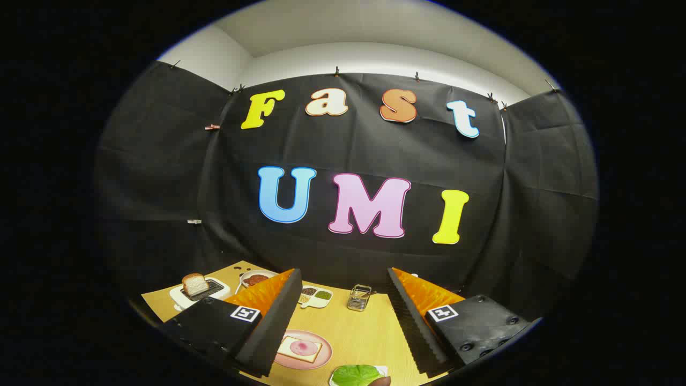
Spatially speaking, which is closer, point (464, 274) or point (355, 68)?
point (464, 274)

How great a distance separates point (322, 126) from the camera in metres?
0.814

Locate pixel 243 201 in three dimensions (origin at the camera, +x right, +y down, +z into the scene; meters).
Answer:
(-0.589, 0.011, 0.869)

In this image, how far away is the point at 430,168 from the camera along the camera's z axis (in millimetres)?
751

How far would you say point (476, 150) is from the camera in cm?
71.8

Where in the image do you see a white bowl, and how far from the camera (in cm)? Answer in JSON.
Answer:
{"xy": [256, 278], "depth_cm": 66.4}

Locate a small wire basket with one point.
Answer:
(359,297)

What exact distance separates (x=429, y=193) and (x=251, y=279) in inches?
37.23

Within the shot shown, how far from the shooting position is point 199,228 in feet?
2.707

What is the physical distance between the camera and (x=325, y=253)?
800 mm

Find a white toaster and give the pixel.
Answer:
(184, 297)

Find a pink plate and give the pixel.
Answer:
(321,357)

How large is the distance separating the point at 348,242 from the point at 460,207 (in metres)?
0.581

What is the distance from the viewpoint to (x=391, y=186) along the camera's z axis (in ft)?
2.506

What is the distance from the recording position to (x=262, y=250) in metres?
0.851

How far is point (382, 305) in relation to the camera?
597mm

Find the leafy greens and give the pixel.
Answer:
(356, 373)

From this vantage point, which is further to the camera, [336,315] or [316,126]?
[316,126]

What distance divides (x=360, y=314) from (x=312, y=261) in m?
0.385

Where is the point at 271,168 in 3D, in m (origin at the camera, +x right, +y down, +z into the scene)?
(-0.399, -0.188, 0.843)

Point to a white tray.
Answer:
[381,369]

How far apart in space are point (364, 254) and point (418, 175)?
1.600 ft

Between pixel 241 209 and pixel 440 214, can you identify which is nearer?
pixel 440 214
